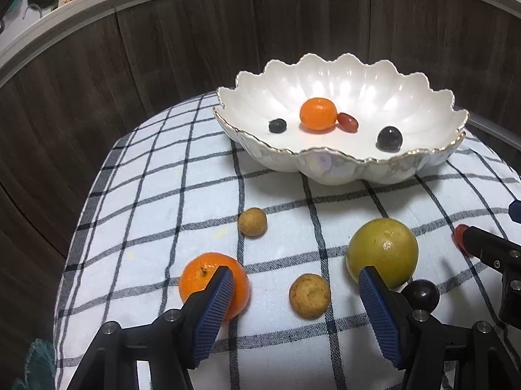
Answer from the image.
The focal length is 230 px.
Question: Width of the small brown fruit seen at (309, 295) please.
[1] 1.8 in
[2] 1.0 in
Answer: [2] 1.0 in

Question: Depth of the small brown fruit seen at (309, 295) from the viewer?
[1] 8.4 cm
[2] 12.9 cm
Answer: [2] 12.9 cm

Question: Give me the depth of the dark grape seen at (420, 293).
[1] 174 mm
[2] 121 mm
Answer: [2] 121 mm

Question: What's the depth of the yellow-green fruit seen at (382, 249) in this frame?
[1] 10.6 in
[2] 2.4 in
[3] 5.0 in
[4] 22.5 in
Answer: [3] 5.0 in

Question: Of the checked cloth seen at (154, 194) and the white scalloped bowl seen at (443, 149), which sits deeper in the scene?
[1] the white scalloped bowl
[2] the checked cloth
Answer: [2] the checked cloth

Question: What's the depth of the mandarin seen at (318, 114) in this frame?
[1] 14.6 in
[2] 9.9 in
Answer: [2] 9.9 in

